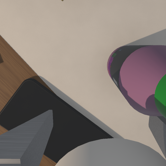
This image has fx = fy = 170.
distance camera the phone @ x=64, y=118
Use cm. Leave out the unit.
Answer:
22.9
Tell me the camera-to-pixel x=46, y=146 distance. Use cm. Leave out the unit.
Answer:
23.8
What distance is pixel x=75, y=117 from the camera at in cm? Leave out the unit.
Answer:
22.8
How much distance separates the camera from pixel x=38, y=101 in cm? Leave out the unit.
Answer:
22.5
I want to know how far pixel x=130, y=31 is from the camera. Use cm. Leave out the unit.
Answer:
21.2
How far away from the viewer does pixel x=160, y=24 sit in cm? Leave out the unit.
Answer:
20.9
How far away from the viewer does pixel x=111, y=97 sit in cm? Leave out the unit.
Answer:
23.0
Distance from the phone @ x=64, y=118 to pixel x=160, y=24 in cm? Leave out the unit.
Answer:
16.9
